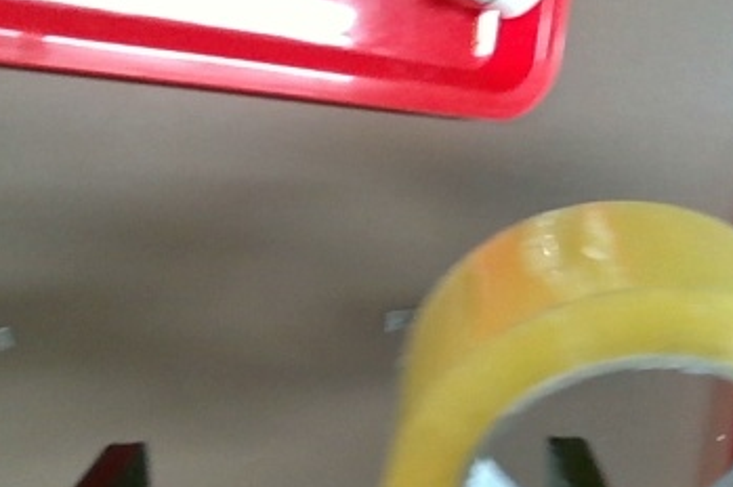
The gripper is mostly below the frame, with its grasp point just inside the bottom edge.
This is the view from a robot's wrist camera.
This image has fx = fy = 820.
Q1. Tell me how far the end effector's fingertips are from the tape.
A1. About 0.072 metres.

